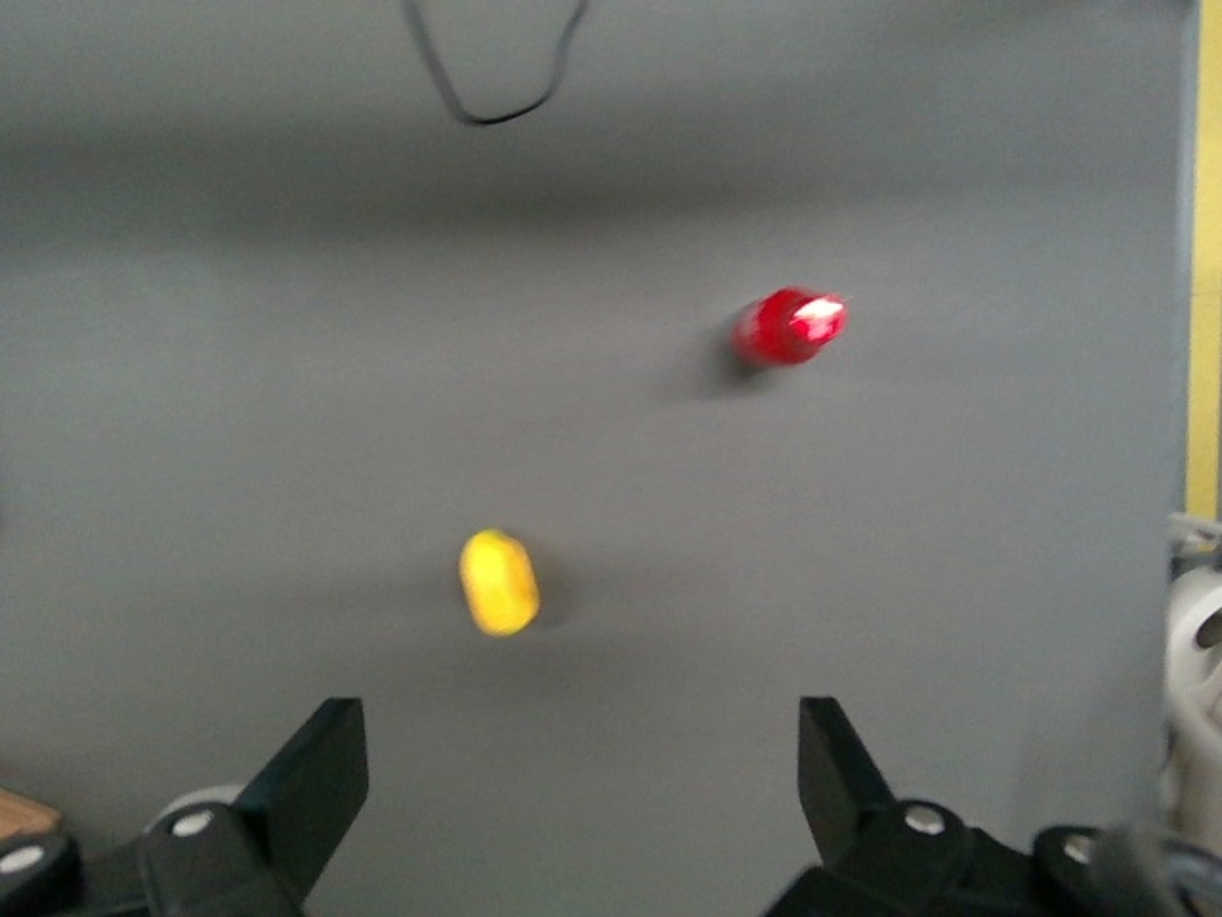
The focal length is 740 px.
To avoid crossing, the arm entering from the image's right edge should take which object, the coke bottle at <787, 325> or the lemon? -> the coke bottle
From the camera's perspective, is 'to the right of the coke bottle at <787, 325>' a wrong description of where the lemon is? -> yes
